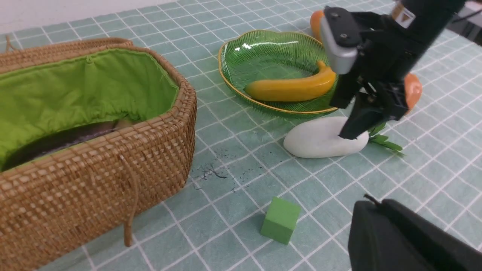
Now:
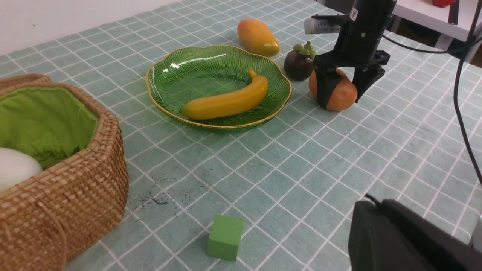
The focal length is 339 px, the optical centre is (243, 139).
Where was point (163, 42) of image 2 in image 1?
[235, 24]
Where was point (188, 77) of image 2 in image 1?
[258, 59]
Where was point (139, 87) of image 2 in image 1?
[209, 65]
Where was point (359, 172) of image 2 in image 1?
[422, 181]
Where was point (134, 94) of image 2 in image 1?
[204, 70]
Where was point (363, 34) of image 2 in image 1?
moved
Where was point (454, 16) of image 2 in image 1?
out of view
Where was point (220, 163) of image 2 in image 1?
[279, 148]
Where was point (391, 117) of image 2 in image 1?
[462, 130]
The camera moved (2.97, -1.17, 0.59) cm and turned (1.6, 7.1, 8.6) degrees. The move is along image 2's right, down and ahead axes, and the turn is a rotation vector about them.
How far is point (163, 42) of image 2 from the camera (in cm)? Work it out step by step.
In image 1: (235, 24)
Lens distortion: small
Without the rotation = (235, 24) rotated by (-1.6, -7.1, -8.6) degrees = (176, 39)
Parallax in x = 176 - 163 = 13 px
Pixels from centre = 176 - 243 = -67 px
Depth = (focal length * move right - pixels from centre * move ahead) / parallax = (339 * 2.97 - (-67) * 0.59) / 13 = (1006.83 - (-39.53)) / 13 = 1046.36 / 13 = 80.5 cm
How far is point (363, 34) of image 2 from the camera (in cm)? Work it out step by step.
In image 1: it moved, so can't triangulate
Depth by eye ~ 51.1 cm
